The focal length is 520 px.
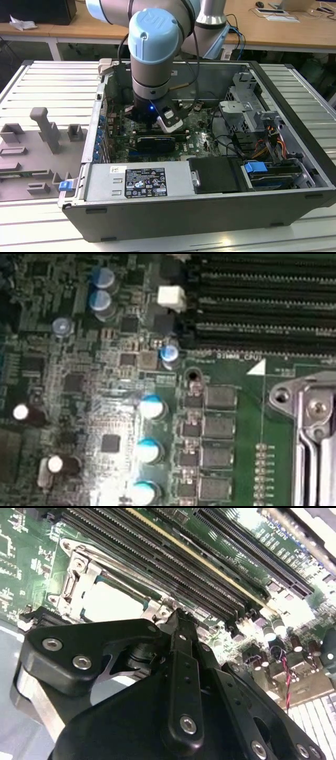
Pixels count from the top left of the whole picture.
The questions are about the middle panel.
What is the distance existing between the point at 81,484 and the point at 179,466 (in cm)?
3.4

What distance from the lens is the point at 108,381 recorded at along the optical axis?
0.192m

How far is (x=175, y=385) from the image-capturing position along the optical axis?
18.8 cm

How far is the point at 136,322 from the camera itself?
0.640ft

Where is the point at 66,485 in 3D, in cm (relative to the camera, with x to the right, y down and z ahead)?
(-3.4, 3.6, 18.6)

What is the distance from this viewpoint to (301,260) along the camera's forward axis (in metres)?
0.190

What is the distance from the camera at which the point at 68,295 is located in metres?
0.202

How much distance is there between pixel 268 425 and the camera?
180 millimetres

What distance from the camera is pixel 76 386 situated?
193mm

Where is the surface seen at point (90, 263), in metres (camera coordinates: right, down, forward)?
(-0.029, -0.045, 0.204)

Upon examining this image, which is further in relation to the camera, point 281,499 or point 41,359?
point 41,359

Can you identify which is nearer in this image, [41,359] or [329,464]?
[329,464]

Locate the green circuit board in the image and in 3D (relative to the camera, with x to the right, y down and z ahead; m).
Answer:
(83,416), at (-0.029, 0.013, 0.191)

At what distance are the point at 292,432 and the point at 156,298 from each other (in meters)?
0.070

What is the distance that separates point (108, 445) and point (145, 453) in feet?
0.056

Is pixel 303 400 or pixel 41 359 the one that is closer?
pixel 303 400

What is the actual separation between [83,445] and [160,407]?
0.031 m

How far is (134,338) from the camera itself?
194mm
